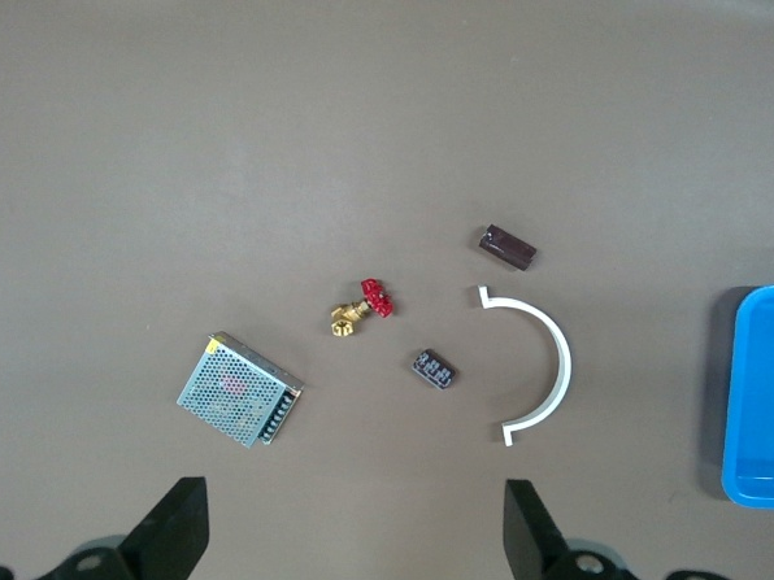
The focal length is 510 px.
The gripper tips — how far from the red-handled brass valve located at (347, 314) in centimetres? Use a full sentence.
The separation between the fingertips and the red-handled brass valve located at (347, 314) measures 44.6 cm.

